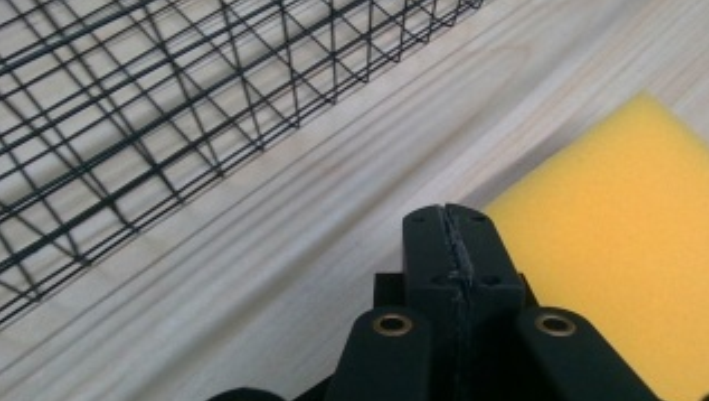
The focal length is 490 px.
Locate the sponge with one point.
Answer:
(696, 269)

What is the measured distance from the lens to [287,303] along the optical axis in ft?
0.42

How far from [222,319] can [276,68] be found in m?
0.08

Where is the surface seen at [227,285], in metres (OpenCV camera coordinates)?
(-0.033, 0.022, 0.130)

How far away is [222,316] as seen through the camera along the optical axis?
127 millimetres

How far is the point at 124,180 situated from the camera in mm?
143

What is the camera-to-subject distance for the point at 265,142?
0.478 ft

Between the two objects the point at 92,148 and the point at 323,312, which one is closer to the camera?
the point at 323,312

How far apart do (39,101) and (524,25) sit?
0.16 meters

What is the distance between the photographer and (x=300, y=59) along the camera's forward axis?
0.16 meters

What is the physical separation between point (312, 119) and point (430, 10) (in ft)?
0.20

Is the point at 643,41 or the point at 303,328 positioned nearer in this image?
the point at 303,328

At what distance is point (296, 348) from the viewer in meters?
0.12

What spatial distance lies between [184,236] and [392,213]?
5.7 cm

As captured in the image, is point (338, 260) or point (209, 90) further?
point (209, 90)

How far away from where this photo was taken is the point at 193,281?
0.13 m

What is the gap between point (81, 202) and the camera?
5.51 inches

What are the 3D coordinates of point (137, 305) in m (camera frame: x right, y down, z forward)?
(-0.055, 0.027, 0.128)
